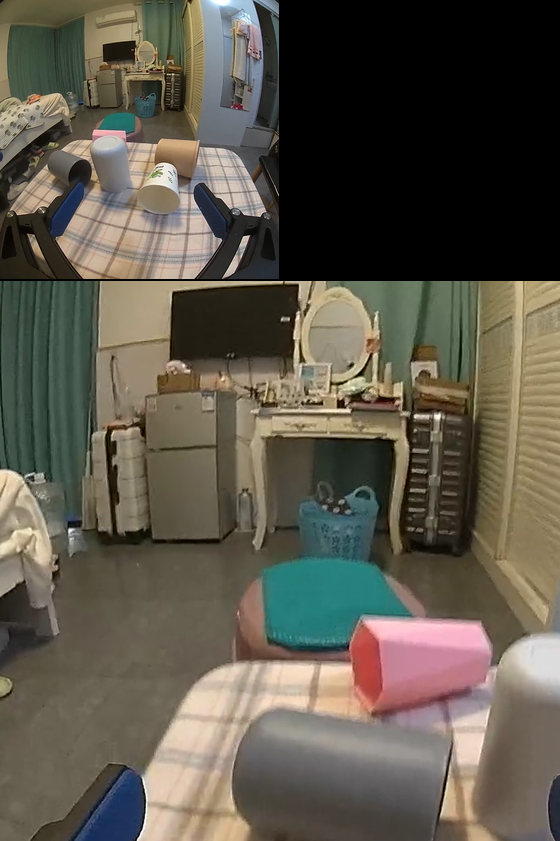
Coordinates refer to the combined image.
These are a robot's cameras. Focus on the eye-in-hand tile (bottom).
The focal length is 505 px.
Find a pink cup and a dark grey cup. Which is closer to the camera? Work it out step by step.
Pink cup: pixel (419, 660), depth ≈ 35.4 cm
Dark grey cup: pixel (340, 797), depth ≈ 21.8 cm
Depths: 21.8 < 35.4
Answer: dark grey cup
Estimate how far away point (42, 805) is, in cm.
87.6
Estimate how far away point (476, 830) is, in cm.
26.2
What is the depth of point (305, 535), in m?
2.074
